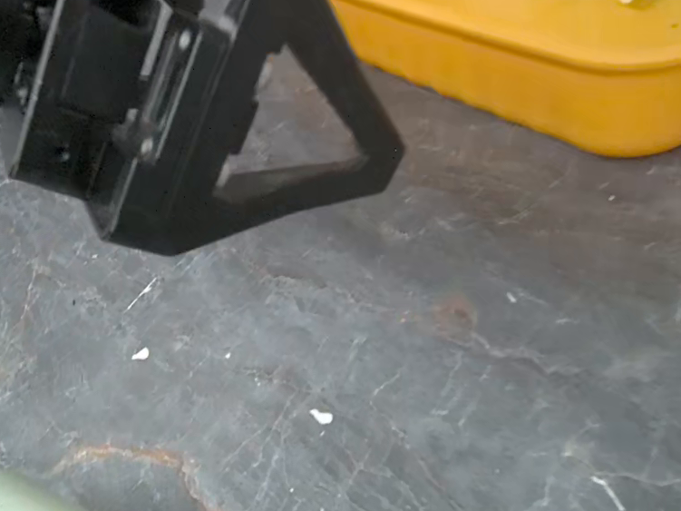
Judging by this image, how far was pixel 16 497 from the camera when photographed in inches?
7.94

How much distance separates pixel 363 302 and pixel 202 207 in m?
0.201

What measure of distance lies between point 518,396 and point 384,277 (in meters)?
0.089

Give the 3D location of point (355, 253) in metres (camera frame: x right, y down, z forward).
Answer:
(0.005, 0.000, 0.351)

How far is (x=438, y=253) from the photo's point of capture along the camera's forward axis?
0.340m

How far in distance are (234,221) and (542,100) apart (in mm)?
238

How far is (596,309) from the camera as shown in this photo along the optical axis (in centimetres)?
30.2

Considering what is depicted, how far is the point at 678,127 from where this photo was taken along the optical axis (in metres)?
0.323

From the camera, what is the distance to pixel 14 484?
211 millimetres

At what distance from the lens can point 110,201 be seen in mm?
131

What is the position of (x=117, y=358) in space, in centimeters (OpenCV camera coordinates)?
(-13.3, 5.8, 34.0)

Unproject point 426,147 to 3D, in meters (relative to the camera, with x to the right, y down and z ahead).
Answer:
(0.047, -0.059, 0.391)

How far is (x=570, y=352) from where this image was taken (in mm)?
291

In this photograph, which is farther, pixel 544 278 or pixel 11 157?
pixel 544 278

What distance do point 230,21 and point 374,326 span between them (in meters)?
0.215

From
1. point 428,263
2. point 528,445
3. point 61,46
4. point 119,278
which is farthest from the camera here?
point 119,278

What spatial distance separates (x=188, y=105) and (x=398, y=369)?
0.671ft

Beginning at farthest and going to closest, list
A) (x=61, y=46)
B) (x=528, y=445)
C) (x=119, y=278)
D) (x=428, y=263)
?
(x=119, y=278)
(x=428, y=263)
(x=528, y=445)
(x=61, y=46)

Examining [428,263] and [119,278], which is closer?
[428,263]

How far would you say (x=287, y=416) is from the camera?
29.7 cm

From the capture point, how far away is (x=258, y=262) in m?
0.362

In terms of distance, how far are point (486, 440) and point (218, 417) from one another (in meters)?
0.126
